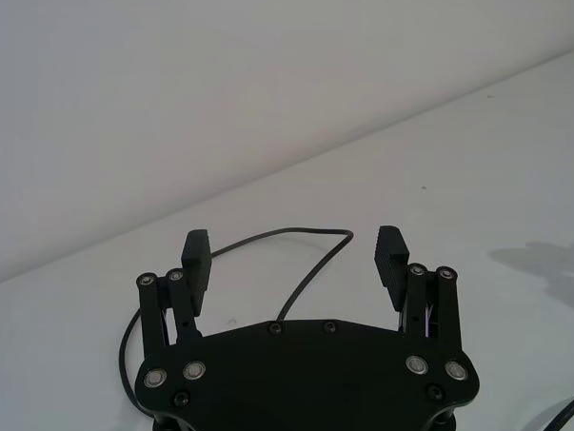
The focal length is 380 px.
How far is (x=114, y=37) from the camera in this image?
396 millimetres

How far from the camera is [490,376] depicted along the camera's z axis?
0.791 ft

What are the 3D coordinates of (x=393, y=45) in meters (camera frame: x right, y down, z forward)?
(0.152, -0.244, 0.539)

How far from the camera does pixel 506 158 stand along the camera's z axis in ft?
1.459

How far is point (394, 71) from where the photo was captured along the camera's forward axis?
0.563 metres

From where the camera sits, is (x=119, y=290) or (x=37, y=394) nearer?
(x=37, y=394)

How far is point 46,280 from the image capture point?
467 mm

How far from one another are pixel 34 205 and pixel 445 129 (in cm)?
55.7

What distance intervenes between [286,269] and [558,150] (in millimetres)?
343

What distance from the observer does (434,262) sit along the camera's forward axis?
13.21 inches

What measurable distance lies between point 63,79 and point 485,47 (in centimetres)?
61.0

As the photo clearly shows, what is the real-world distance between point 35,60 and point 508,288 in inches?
19.27

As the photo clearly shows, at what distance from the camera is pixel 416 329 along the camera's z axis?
12.5cm

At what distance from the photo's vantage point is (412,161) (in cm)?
49.2

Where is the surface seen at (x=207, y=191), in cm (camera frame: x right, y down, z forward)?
(-11.4, -3.4, 54.1)

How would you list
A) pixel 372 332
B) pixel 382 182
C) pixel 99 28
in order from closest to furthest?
pixel 372 332 < pixel 99 28 < pixel 382 182

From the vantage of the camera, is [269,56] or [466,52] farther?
[466,52]
